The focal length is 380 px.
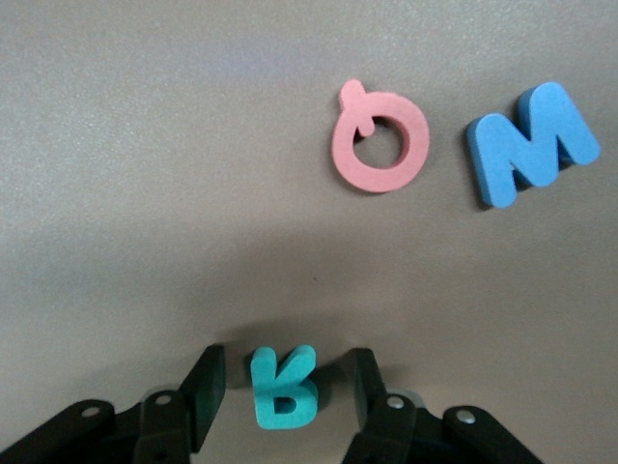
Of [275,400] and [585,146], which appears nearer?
[585,146]

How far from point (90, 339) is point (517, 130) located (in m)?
0.177

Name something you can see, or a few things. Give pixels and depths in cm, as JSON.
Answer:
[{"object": "teal letter", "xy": [284, 387], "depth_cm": 14.4}]

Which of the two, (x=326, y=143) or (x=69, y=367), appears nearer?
(x=326, y=143)

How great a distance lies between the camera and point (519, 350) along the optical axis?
0.149 meters

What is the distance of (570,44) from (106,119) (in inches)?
6.23

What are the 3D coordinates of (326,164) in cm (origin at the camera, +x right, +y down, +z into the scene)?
(0.5, -2.5, 13.3)

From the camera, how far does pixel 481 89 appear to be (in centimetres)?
12.6

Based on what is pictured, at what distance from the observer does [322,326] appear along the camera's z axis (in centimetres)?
14.8

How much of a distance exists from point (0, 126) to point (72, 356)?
0.091 meters

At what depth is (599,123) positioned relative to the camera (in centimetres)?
12.8

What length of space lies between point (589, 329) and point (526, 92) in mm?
95

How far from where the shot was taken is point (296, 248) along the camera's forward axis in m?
0.140

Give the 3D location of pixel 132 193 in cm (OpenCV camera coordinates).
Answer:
(-6.5, -1.5, 13.6)

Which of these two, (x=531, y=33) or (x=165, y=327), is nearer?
(x=531, y=33)

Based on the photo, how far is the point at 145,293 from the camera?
0.477ft

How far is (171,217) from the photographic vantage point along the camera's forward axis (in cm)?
13.8

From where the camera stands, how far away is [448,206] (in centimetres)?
13.5
